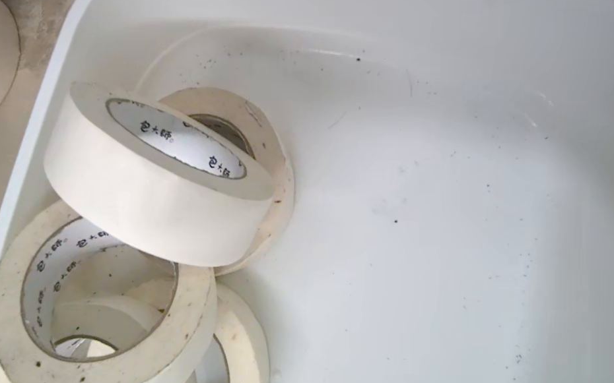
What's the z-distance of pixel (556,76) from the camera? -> About 27.7 centimetres
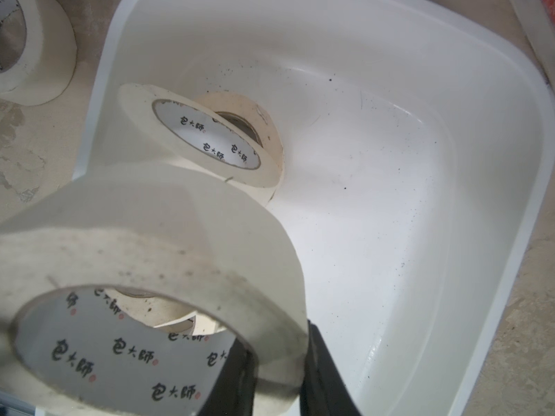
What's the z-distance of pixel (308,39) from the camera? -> About 22.4 centimetres
